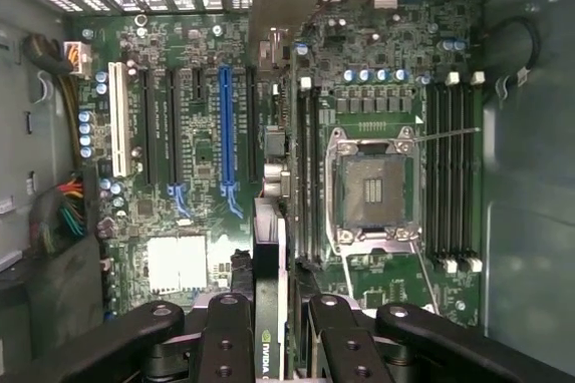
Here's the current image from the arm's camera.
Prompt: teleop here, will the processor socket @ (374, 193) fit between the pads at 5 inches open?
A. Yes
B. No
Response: A

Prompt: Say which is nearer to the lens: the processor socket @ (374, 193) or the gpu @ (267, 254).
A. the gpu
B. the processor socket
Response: A

